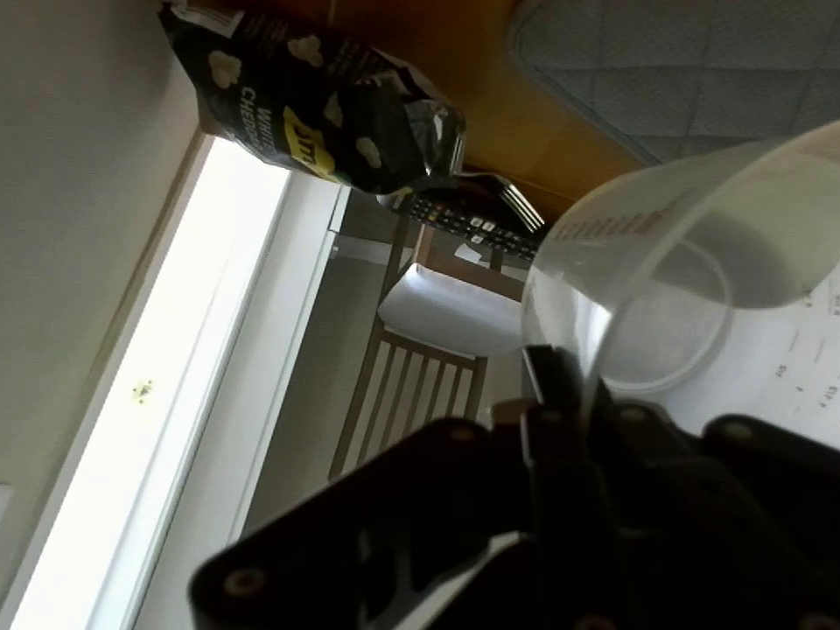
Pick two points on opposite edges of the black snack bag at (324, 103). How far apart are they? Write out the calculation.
Actual span ≈ 16.5 cm
Endpoints: (179, 60), (462, 144)
Span in pixels = √((462 − 179)² + (144 − 60)²) = 295 px
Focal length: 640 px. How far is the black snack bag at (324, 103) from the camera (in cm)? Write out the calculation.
Distance from the camera = focal length × actual span ÷ span in pixels = 640 × 16.5 ÷ 295 = 35.8 cm
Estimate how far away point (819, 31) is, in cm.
29.9
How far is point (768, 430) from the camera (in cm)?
12.3
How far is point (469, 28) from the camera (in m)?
0.335
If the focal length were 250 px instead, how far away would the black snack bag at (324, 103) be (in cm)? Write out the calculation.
Distance from the camera = focal length × actual span ÷ span in pixels = 250 × 16.5 ÷ 295 = 14.0 cm
